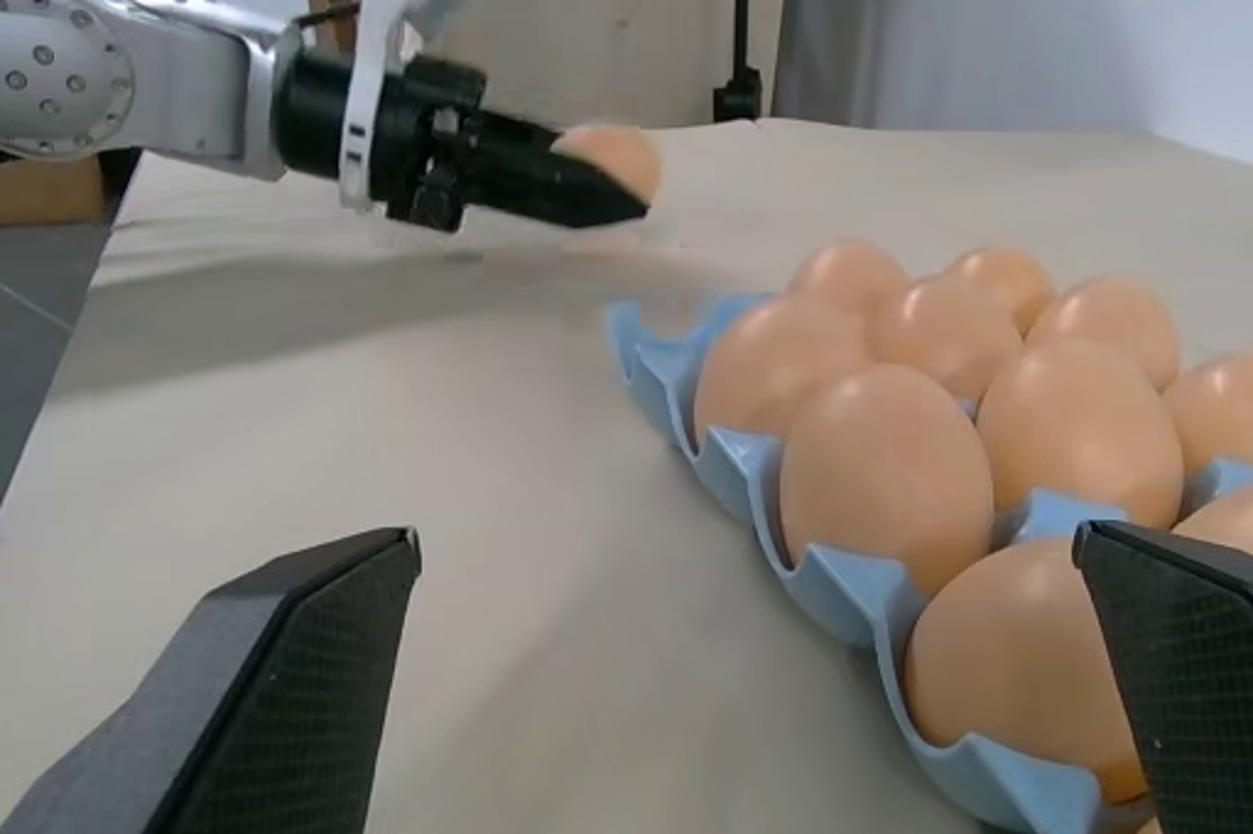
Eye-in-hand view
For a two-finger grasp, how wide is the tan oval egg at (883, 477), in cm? Approx. 4.0 centimetres.
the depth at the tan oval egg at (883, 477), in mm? Approx. 177 millimetres.
